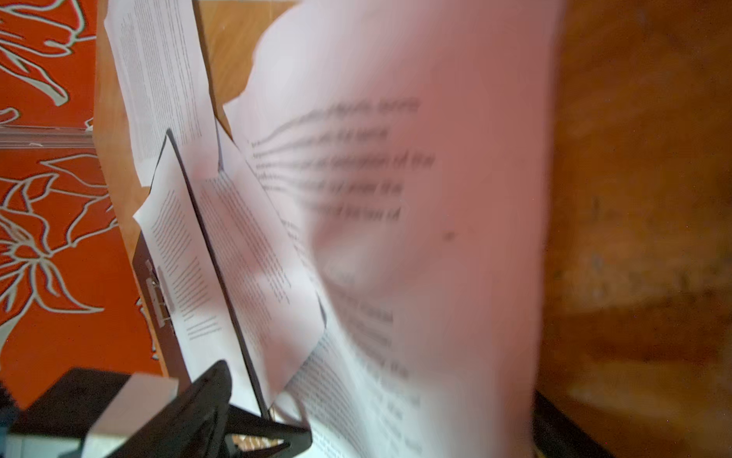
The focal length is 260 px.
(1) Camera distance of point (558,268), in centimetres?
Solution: 8.0 centimetres, roughly.
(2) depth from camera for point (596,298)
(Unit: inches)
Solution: I'd estimate 3.0 inches.
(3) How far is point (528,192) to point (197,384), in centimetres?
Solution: 11.4 centimetres
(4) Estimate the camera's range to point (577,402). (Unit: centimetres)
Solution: Roughly 8.4 centimetres.
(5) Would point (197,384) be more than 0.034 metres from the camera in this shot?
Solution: yes
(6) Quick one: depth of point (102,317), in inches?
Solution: 24.4 inches from the camera.
